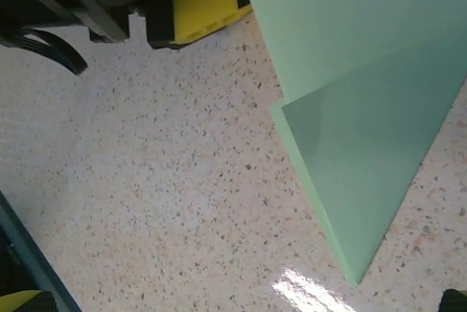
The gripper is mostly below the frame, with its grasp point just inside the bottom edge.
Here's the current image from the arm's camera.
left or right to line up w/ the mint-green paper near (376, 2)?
Easy: right.
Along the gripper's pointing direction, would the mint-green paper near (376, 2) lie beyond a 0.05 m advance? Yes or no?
yes
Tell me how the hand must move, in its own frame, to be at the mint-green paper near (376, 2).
Move the gripper 0.055 m to the right, 0.055 m up and 0.115 m forward.
